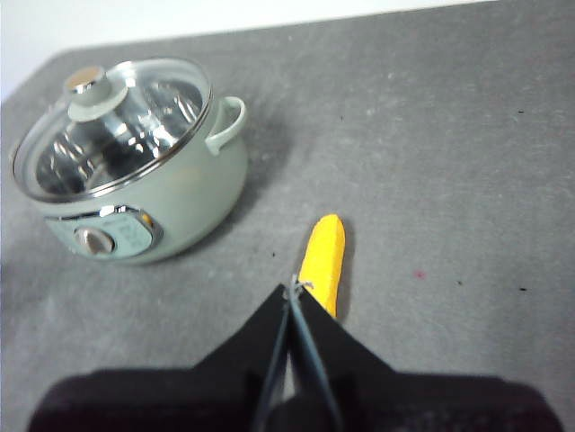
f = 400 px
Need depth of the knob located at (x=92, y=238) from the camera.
roughly 41.0 centimetres

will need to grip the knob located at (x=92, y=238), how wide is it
roughly 3.7 centimetres

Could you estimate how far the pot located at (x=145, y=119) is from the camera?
roughly 54.6 centimetres

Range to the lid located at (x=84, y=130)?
roughly 52.4 centimetres

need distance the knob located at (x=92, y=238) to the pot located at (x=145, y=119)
roughly 20.4 centimetres

